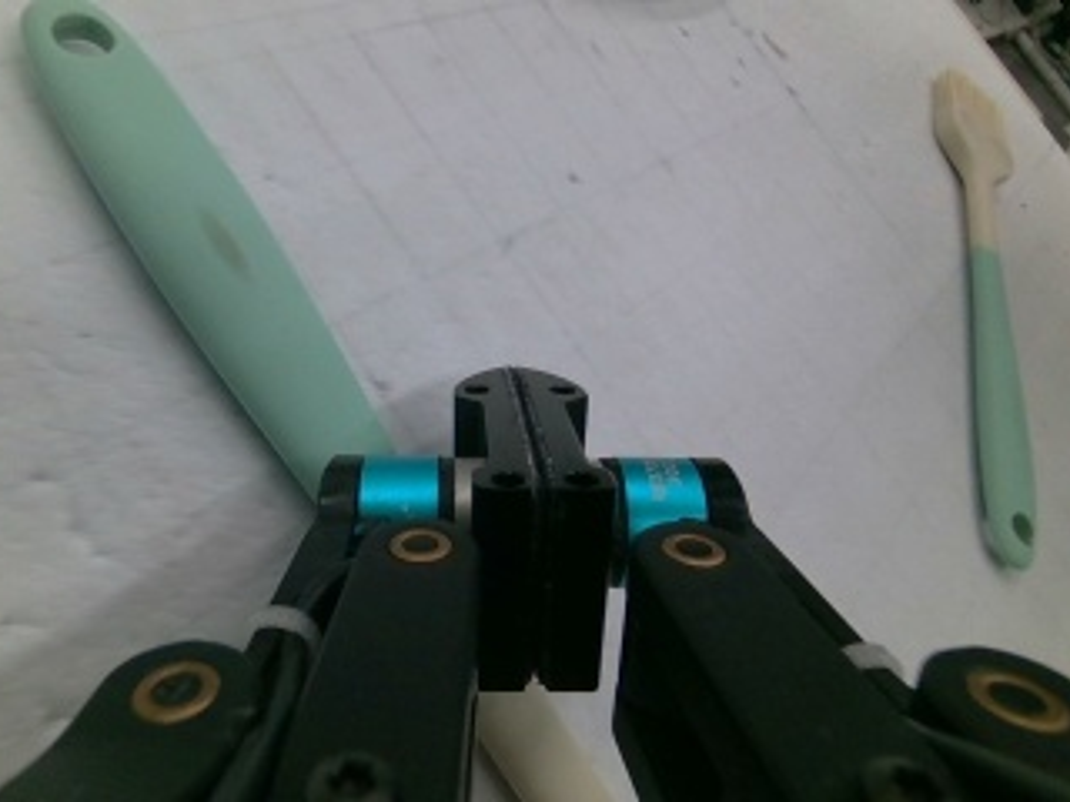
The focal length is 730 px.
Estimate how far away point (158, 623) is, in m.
0.082
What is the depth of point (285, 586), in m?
0.069
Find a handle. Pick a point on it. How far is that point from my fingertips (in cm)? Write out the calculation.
Where the fingertips would meet: pixel (507, 448), depth ≈ 11.4 cm
Handle: pixel (215, 262), depth ≈ 9.7 cm
Ahead = object depth - fingertip depth = 9.7 - 11.4 = -1.7 cm
Right of the fingertips ≈ -4.0 cm
Down from the fingertips ≈ -2.6 cm
Total distance = √(ahead² + right² + down²) = √((-1.7)² + (-4.0)² + (-2.6)²) = 5.1 cm
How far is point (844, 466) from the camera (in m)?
0.155
